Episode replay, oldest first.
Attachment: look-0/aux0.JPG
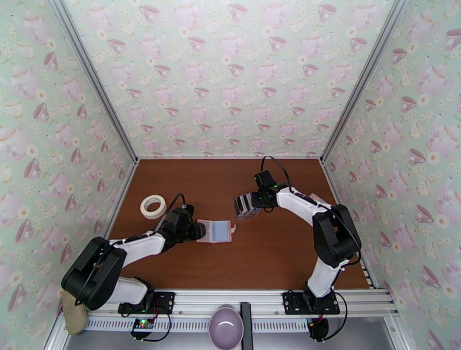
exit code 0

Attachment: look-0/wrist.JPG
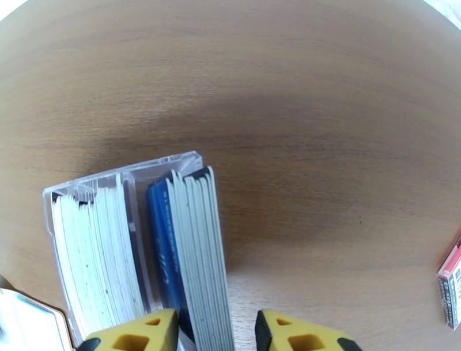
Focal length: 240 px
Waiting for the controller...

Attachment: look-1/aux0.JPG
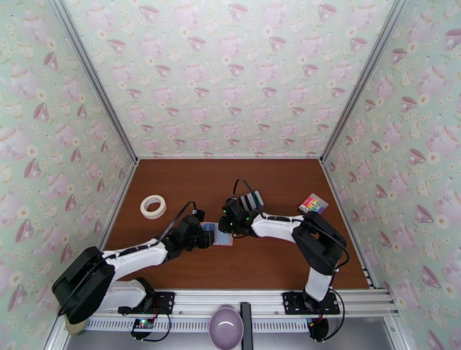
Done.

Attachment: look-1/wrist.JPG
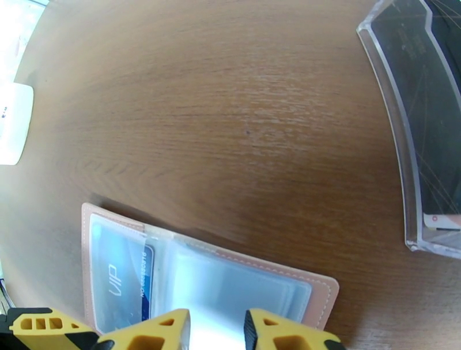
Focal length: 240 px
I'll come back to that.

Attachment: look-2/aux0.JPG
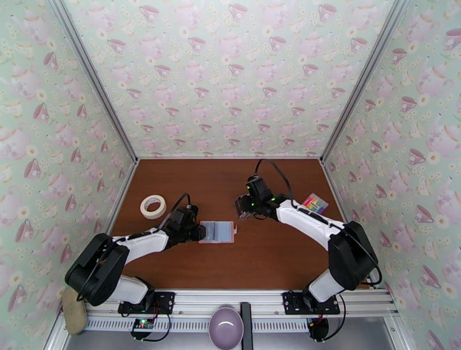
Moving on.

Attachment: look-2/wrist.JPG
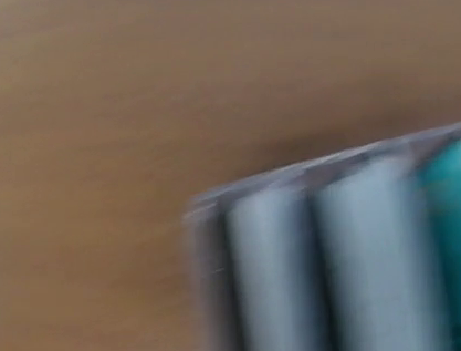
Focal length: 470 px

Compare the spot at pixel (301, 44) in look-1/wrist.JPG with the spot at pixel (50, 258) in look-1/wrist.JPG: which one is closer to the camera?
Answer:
spot at pixel (301, 44) in look-1/wrist.JPG
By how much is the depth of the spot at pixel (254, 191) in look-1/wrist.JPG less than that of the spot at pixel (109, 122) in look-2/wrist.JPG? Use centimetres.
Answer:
13.4
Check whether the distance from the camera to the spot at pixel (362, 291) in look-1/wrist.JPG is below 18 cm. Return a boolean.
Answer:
True
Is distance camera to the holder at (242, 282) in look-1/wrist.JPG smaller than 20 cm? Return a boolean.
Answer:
True
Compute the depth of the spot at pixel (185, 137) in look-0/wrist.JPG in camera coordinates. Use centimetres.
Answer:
15.2
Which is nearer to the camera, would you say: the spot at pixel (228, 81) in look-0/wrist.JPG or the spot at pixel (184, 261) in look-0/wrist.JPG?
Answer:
spot at pixel (184, 261) in look-0/wrist.JPG
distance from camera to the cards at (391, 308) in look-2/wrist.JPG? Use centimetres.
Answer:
12.1
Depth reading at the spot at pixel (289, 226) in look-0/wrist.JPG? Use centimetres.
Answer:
14.9
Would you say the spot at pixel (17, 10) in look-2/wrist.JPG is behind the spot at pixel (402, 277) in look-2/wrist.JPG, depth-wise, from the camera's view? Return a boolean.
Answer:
True
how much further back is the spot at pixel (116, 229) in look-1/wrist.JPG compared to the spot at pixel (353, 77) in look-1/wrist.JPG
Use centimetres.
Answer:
4.8
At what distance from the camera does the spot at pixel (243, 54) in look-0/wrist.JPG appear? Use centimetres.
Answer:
15.1
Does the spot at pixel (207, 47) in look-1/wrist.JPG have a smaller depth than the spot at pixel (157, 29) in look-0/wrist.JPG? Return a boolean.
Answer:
True
